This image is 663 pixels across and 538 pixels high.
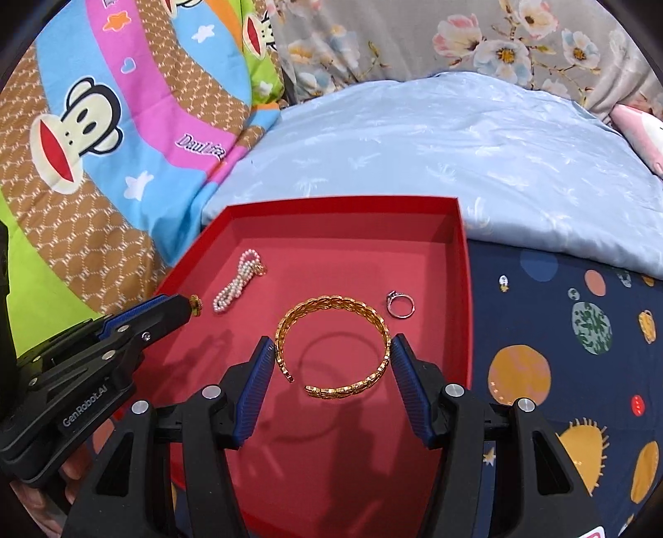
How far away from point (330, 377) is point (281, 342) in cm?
5.0

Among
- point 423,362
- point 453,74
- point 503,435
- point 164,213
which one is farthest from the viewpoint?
point 453,74

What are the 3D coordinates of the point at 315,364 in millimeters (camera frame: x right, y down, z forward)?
(-12, 59, 170)

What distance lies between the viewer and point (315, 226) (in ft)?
0.811

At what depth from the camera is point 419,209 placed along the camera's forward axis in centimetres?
19.9

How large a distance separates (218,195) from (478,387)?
1.208 ft

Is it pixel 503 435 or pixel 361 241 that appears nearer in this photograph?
pixel 503 435

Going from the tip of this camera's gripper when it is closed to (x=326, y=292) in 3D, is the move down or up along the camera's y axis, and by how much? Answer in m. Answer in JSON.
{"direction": "up", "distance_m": 0.025}

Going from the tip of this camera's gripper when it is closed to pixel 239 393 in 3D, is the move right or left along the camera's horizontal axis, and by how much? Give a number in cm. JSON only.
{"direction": "left", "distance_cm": 3.3}

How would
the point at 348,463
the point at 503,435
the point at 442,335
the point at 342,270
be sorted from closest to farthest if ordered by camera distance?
the point at 503,435 → the point at 348,463 → the point at 442,335 → the point at 342,270

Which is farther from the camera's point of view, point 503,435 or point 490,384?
point 490,384

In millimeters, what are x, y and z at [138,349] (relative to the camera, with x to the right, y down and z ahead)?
(-95, 35, 96)

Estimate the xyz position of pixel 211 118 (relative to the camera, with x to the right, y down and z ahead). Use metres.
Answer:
(-0.250, -0.328, 0.405)

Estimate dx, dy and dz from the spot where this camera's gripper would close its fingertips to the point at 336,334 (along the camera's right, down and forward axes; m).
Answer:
(0.001, 0.003, 0.053)

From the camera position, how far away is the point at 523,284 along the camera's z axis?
0.556 feet

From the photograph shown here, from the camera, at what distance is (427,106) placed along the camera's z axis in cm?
47.9

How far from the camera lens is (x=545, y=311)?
14.8cm

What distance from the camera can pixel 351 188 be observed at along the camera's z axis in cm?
25.5

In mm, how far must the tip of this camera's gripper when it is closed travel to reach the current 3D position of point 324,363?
45

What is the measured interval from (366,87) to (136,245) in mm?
830

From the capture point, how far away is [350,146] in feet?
1.113

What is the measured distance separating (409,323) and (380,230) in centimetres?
9.3

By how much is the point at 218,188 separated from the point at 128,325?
0.301 metres

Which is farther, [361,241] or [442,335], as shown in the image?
[361,241]

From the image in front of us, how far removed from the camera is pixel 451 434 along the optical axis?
0.057 metres

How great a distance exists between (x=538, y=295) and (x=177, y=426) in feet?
0.786

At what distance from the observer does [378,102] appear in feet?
1.831
